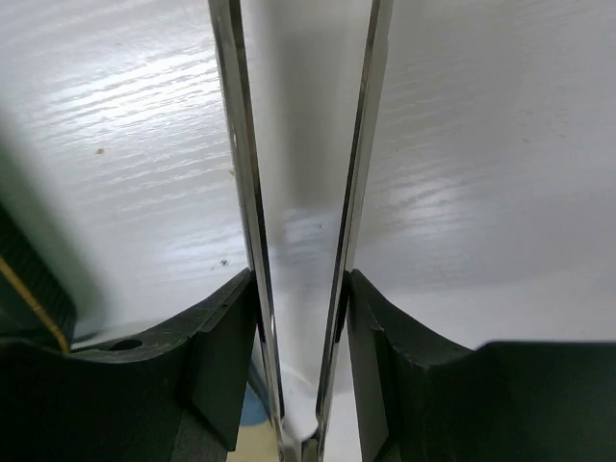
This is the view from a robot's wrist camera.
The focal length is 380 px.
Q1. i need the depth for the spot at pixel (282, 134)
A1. 0.13m

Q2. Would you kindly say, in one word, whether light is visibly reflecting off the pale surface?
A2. Yes

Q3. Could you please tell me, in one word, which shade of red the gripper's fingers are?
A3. Black

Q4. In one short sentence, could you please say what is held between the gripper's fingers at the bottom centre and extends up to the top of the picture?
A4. It is a pair of silver metal tongs.

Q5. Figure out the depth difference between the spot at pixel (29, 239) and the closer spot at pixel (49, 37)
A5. 0.04m

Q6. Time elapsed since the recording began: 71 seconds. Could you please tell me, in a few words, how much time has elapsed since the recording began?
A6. 71 seconds

